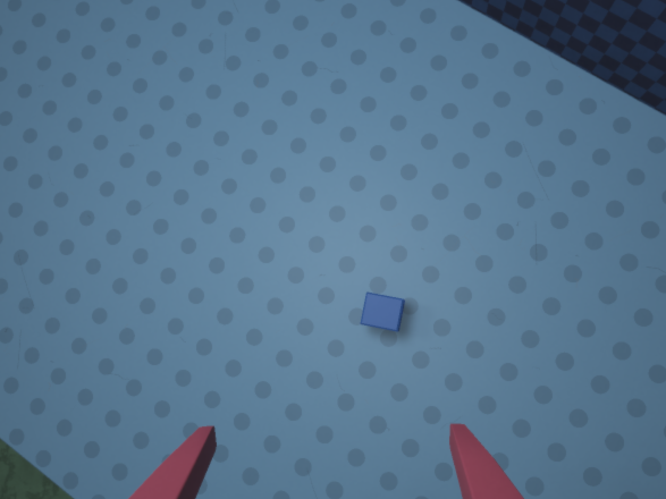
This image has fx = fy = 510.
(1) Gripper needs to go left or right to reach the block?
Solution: Right
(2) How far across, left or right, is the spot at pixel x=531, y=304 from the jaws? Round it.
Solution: Right: 16 cm
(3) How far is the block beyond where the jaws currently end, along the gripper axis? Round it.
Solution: 27 cm
